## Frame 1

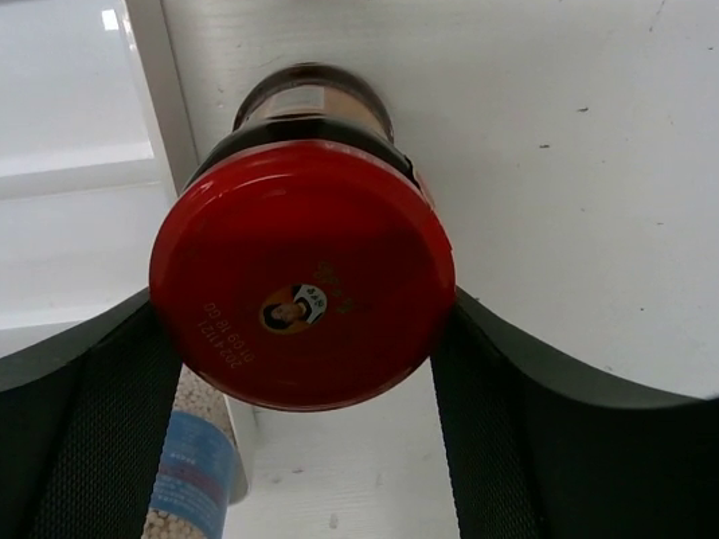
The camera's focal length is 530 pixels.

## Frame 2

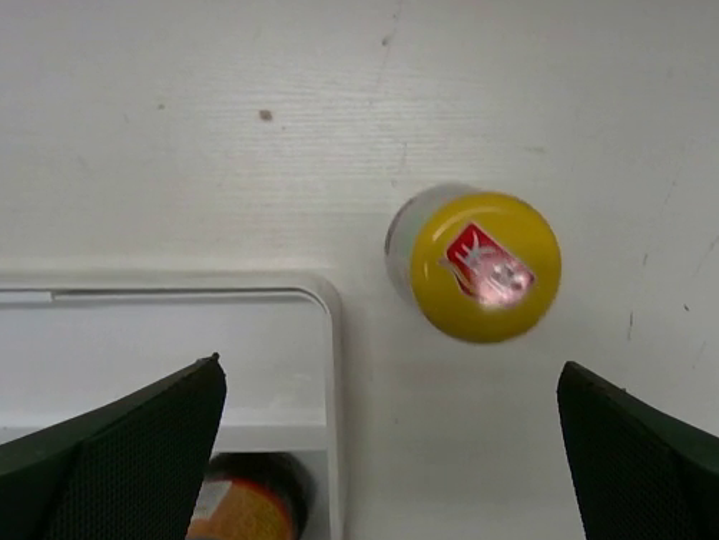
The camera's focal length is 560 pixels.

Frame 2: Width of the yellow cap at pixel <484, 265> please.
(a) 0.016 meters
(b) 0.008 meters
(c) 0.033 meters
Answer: c
